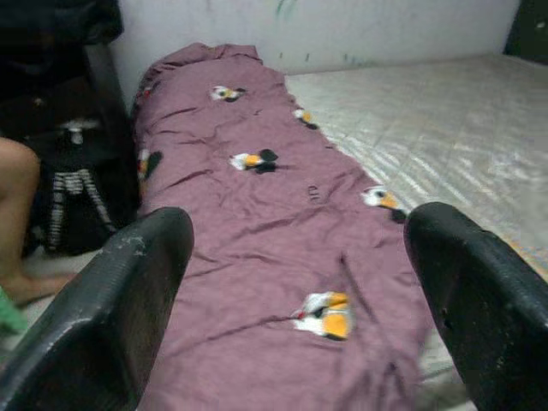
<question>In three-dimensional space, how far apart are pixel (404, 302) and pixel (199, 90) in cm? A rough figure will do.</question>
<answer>96</answer>
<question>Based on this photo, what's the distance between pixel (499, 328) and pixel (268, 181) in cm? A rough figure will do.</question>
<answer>70</answer>
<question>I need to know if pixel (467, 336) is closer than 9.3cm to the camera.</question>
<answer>Yep</answer>
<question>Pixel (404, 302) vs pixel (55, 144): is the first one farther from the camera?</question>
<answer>Nope</answer>
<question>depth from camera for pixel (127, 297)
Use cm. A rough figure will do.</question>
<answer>6</answer>
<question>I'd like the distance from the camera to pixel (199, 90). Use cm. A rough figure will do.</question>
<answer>115</answer>
